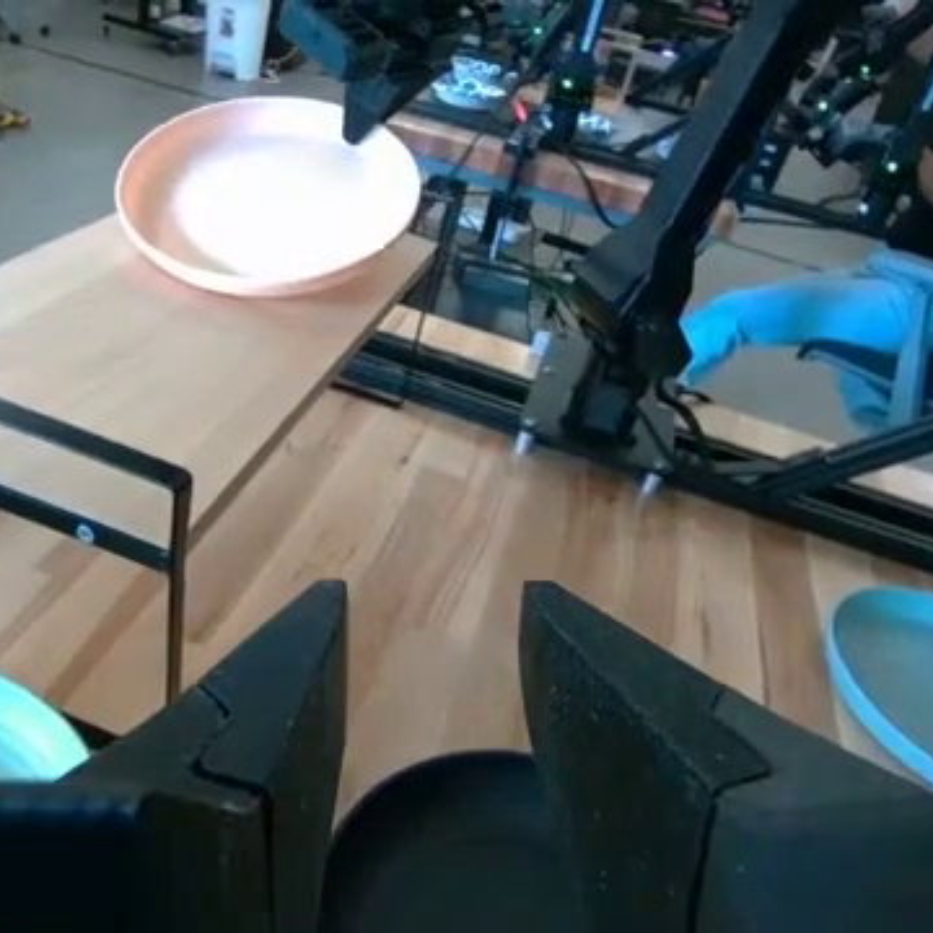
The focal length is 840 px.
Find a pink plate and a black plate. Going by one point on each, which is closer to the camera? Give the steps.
Pink plate: at (263, 206), depth ≈ 55.9 cm
Black plate: at (447, 859), depth ≈ 37.8 cm
Compare the depths: 37.8 < 55.9
Closer: black plate
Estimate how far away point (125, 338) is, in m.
0.43
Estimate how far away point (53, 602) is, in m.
0.47
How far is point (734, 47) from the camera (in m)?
0.56
